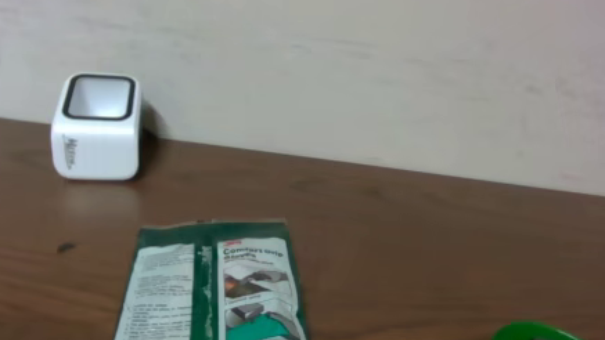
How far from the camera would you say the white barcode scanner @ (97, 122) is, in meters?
~0.478 meters

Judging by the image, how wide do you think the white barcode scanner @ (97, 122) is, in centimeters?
~8.8 centimeters

